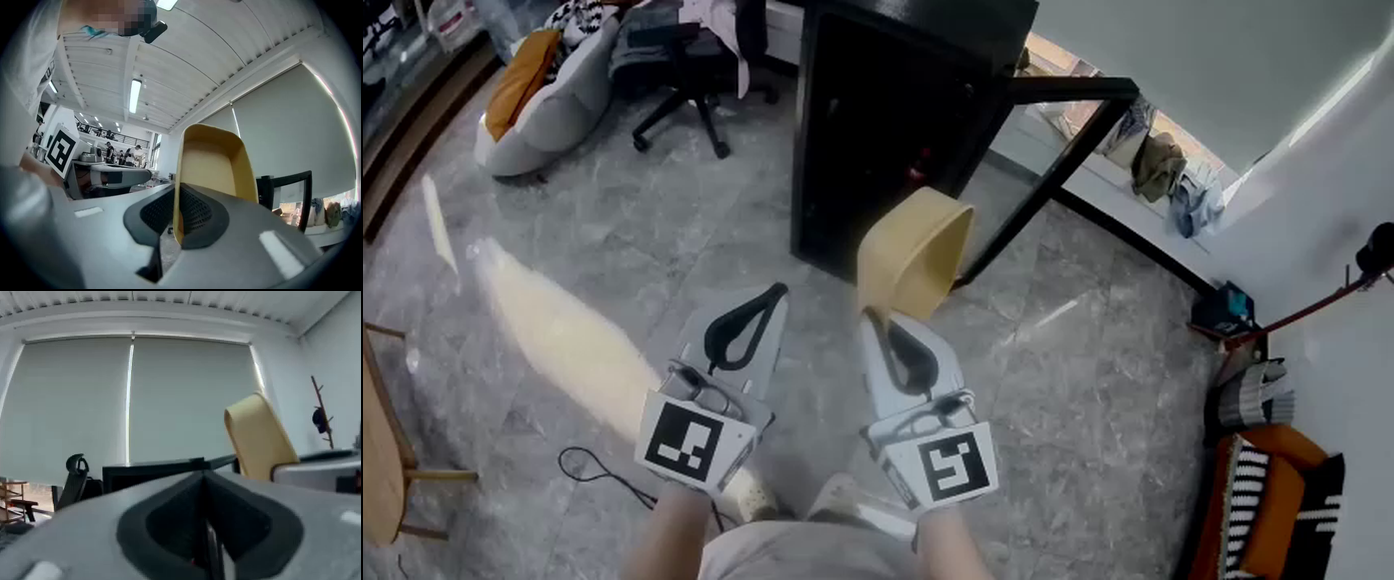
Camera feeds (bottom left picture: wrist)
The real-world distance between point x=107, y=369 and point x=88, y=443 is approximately 1.0 m.
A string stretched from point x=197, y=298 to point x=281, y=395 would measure 2.0 m.
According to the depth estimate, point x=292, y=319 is 1.9 m from the camera.
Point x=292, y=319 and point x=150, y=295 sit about 2.7 m from each other.
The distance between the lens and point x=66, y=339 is 1.7 m.
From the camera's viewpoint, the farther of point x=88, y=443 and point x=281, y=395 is point x=281, y=395.
